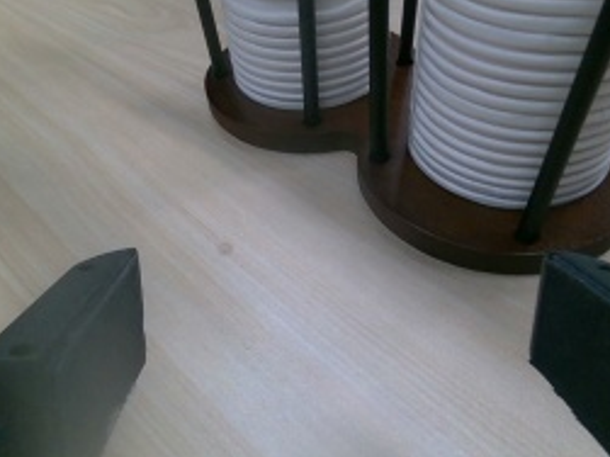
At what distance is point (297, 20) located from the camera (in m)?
0.210

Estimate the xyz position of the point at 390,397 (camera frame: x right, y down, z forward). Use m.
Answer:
(0.025, 0.050, 0.154)

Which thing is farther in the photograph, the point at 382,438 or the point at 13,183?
the point at 13,183

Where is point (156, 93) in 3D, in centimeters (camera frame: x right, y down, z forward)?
(-7.8, -7.1, 27.9)

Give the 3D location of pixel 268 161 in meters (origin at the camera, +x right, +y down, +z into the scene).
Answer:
(-0.016, -0.029, 0.233)

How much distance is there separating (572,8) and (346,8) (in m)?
0.097

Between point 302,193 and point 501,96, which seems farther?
point 302,193

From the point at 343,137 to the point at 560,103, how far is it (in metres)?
0.093

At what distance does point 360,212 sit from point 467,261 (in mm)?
46

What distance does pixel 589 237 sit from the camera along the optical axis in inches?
7.01

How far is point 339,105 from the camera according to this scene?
24.0cm

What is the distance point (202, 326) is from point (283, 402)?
0.129 ft

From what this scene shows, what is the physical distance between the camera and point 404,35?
0.821ft

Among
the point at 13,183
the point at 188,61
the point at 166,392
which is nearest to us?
the point at 166,392

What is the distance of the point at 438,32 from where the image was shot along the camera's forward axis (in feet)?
0.539

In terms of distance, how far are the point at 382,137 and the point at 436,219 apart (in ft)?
0.126

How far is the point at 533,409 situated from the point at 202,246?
0.124 m

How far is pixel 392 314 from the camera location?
174 millimetres

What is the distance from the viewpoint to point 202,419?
154 millimetres

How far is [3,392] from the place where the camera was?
64mm

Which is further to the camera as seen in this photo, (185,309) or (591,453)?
(185,309)

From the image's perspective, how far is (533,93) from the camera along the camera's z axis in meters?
0.154

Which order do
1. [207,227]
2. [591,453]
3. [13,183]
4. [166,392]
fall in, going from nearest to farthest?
[591,453] < [166,392] < [207,227] < [13,183]
